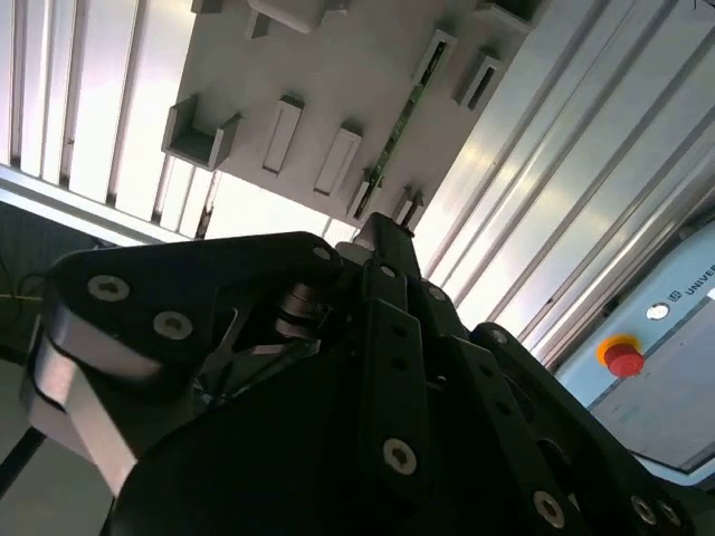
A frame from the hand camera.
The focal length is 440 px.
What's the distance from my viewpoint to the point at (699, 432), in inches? 17.8 inches.
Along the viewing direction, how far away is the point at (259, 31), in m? 0.279 metres.
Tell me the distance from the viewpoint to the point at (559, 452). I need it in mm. 98 millimetres.
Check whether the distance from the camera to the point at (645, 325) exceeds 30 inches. No.
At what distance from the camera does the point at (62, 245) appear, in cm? 136.3 centimetres.
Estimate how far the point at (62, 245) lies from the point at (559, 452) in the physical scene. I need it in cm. 159.1 centimetres.
